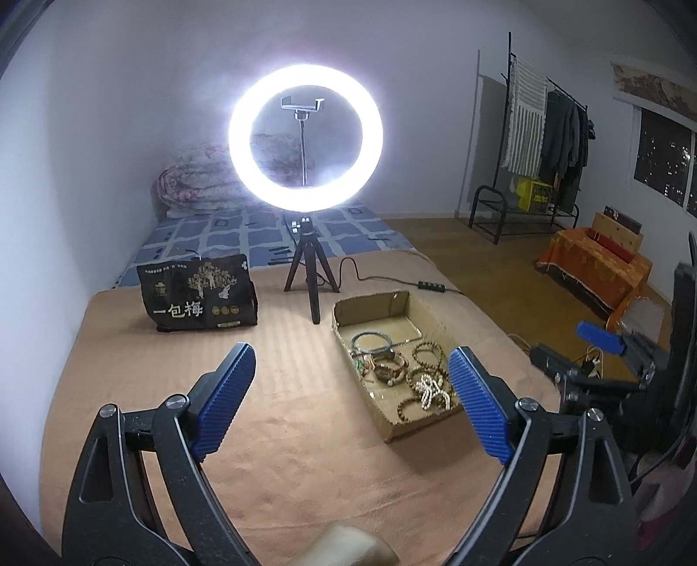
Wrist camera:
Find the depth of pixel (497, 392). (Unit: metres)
I'd say 0.081 metres.

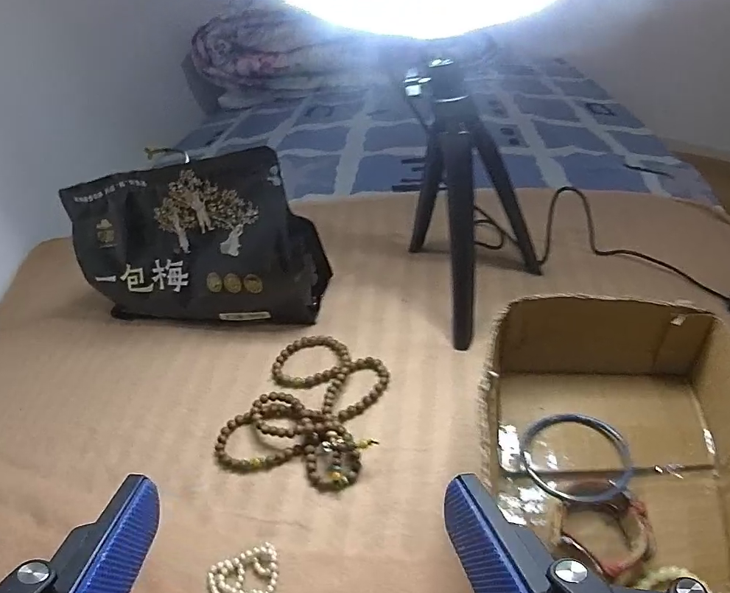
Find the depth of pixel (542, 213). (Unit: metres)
I'd say 0.466 metres.

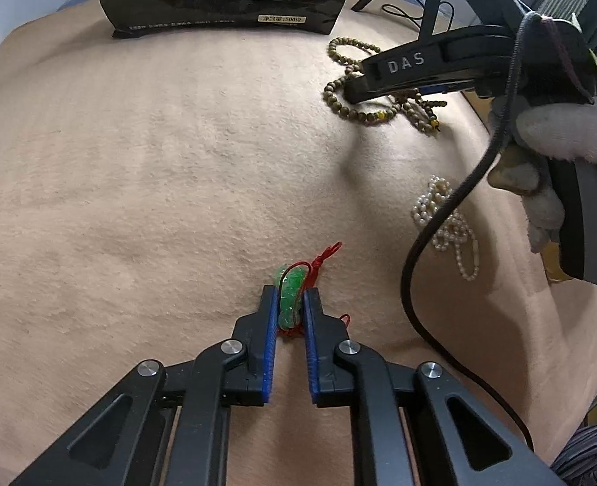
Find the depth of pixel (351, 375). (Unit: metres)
I'd say 0.074 metres.

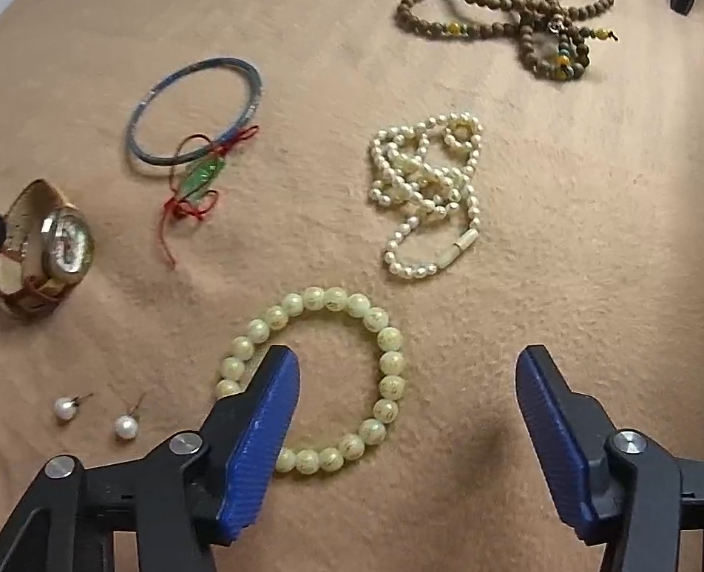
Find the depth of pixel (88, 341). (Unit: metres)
I'd say 0.164 metres.

